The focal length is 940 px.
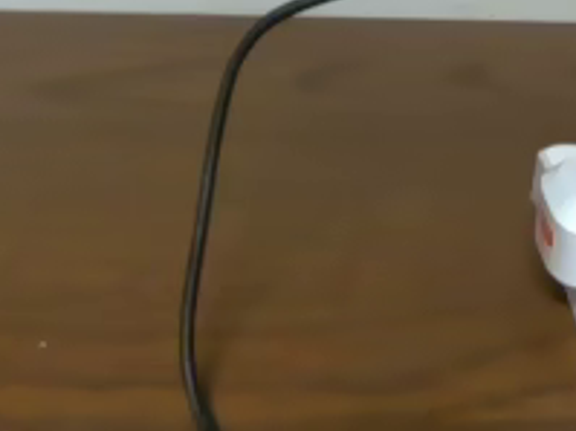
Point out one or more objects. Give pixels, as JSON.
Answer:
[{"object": "charger cable", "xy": [204, 215]}]

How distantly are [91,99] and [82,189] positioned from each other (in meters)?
0.085

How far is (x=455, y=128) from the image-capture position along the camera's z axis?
47.3 cm

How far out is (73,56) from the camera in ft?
1.798

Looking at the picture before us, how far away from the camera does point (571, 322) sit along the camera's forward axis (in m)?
0.351

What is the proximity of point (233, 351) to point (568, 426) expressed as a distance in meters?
0.122

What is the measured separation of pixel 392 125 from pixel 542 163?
4.66 inches

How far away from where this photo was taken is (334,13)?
0.599 metres

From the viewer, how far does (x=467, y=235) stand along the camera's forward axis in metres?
0.398

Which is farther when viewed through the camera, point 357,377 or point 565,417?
point 357,377

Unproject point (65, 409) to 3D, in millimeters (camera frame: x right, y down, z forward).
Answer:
(-71, 63, 332)

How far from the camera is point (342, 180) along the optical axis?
0.436 m

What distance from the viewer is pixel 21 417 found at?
1.083 ft

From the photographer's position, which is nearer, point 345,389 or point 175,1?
point 345,389

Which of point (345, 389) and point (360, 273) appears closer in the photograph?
point (345, 389)

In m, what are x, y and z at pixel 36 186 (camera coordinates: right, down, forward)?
(-0.108, -0.014, 0.444)

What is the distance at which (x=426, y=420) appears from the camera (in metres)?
0.317
